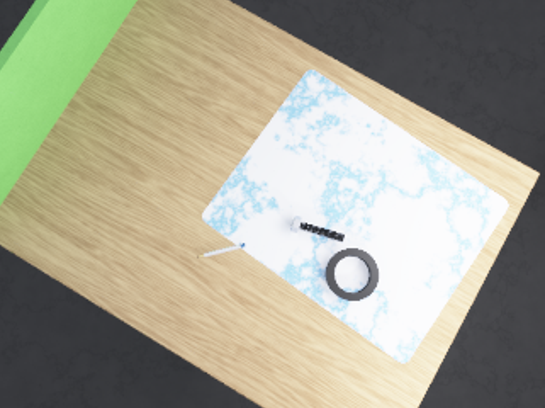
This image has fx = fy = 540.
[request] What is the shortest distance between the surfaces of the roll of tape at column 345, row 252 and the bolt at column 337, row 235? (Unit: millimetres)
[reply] 14
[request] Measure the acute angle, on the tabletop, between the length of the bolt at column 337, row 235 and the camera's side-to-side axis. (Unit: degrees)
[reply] 16
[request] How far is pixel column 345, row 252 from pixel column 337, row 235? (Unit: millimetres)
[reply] 39
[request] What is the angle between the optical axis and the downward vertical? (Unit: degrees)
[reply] 7
